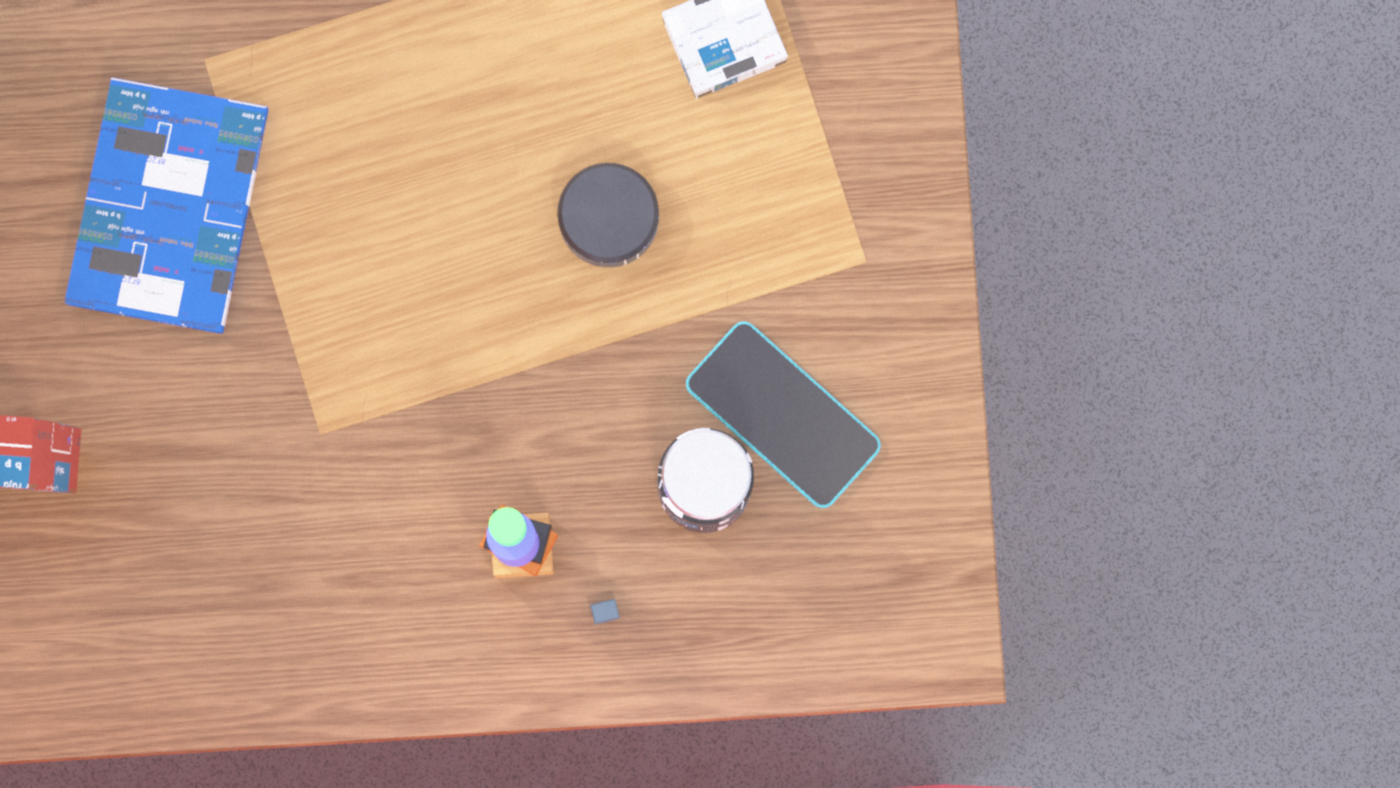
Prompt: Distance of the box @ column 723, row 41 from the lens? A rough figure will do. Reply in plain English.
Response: The range from the camera to the box @ column 723, row 41 is 2.9 m.

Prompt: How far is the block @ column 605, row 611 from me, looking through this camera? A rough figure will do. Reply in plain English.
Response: From the look of it, the block @ column 605, row 611 is 2.8 m from the camera.

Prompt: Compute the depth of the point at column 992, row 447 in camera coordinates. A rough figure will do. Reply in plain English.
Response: The z-distance from the camera to the point at column 992, row 447 is 3.7 m.

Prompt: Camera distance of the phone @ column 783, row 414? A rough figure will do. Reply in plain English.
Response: The camera's distance to the phone @ column 783, row 414 comes out to 2.9 m.

